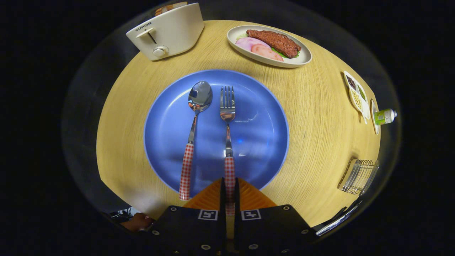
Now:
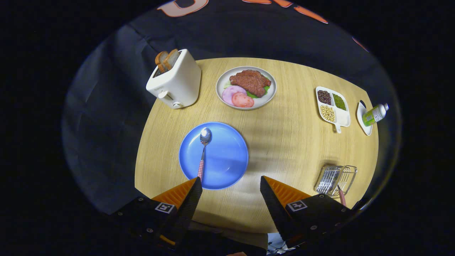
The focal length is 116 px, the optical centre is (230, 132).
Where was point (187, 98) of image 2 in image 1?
[178, 43]
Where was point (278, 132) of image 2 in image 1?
[316, 104]
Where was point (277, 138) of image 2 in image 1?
[316, 115]
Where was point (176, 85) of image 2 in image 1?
[173, 18]
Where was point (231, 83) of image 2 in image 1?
[249, 35]
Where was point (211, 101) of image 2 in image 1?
[214, 51]
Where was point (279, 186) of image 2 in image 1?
on the gripper
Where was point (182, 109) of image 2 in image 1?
[165, 60]
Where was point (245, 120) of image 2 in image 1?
[272, 80]
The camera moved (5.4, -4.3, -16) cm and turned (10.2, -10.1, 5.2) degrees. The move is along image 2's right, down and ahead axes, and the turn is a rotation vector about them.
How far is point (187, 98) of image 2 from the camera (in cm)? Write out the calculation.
In image 1: (178, 43)
Lens distortion: too large to triangulate
Depth ≈ 35.1 cm
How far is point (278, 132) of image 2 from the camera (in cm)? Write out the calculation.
In image 1: (316, 104)
Lens distortion: too large to triangulate
Depth ≈ 31.2 cm
